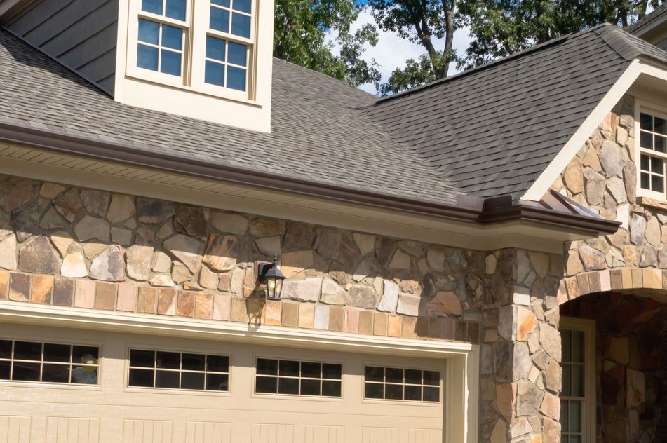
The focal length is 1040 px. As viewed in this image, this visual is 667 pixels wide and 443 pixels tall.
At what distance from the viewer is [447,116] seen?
13.2m

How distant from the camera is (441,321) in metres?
10.1

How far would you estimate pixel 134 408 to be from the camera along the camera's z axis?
8.18 metres

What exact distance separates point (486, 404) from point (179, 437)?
3283 millimetres

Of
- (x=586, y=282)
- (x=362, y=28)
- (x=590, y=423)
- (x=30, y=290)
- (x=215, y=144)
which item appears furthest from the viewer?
(x=362, y=28)

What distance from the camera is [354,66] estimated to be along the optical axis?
2973cm

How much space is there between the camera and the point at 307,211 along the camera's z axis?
922 cm

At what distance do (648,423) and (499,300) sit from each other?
6.07 m

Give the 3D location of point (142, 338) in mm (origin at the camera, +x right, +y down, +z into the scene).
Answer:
(-1548, 952, 8336)

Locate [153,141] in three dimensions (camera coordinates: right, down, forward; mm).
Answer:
(-1458, -645, 8436)

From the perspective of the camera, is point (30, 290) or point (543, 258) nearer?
point (30, 290)

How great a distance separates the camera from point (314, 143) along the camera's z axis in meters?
10.8

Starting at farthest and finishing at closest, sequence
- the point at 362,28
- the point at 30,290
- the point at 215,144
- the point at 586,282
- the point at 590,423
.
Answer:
the point at 362,28
the point at 590,423
the point at 586,282
the point at 215,144
the point at 30,290

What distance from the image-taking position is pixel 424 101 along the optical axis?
1428 centimetres

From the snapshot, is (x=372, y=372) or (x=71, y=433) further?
(x=372, y=372)

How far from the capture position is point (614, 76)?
11331mm

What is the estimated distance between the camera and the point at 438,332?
1005cm

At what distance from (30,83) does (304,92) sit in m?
5.20

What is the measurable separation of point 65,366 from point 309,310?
2.29m

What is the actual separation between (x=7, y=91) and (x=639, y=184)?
670 cm

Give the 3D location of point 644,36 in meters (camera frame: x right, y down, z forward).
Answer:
(5.67, -3.37, 19.89)

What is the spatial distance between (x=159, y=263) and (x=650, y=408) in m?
9.44

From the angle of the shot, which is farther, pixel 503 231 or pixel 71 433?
pixel 503 231
